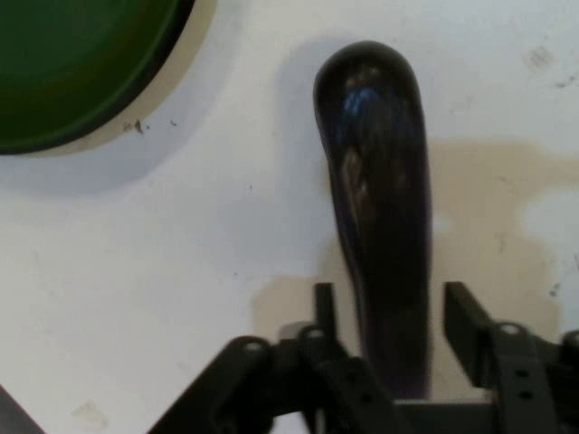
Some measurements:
Operator: Is the point at 403,113 less than 11 inches away from where the picture was taken?
Robot: Yes
Operator: At which pixel can you see a green plate, and how far away, in inches?
Robot: 53,72, 10 inches
Operator: Does the dark purple eggplant appear closer to the camera than the point at 136,179 in this picture?
Robot: Yes
Operator: distance from camera to the point at 342,163? Roughly is fine.
Robot: 8 inches
